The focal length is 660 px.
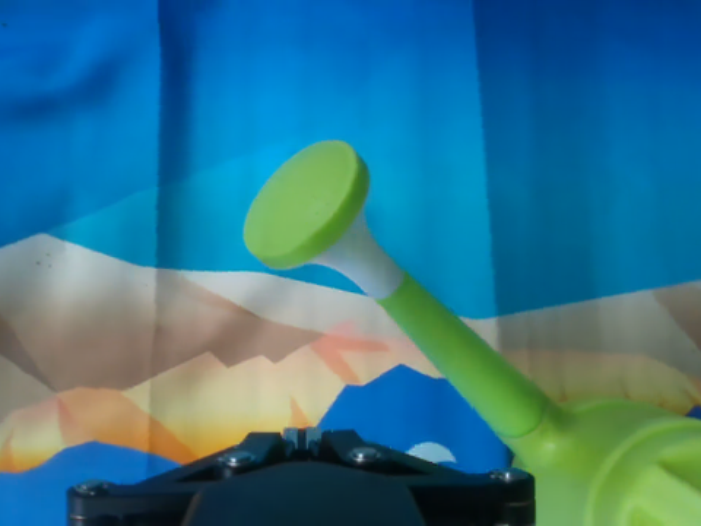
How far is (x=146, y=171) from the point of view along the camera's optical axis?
436 mm

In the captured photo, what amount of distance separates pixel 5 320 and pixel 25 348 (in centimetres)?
2.3

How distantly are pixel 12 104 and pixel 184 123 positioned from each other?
0.382 ft

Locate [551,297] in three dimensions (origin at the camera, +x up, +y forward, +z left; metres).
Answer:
(-0.023, 0.447, -0.133)

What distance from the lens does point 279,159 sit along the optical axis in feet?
1.462

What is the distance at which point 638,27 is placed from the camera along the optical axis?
1.545 ft

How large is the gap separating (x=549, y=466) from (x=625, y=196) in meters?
0.197

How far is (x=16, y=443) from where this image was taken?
1.352 ft

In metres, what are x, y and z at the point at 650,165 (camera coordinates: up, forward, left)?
(0.066, 0.461, -0.203)

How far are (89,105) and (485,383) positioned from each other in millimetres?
312

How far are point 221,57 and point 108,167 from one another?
0.107 m

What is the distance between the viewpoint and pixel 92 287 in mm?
426

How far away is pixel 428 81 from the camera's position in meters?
0.457

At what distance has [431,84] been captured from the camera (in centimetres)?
45.7

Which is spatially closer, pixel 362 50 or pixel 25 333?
pixel 25 333

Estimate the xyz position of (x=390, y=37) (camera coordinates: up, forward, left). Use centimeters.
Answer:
(15.7, 45.9, -2.8)

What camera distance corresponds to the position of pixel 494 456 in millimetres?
434

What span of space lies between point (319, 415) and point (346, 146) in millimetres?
222

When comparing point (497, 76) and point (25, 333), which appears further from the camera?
point (497, 76)

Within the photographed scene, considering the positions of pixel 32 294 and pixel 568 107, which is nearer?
pixel 32 294

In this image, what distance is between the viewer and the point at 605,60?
0.467 meters
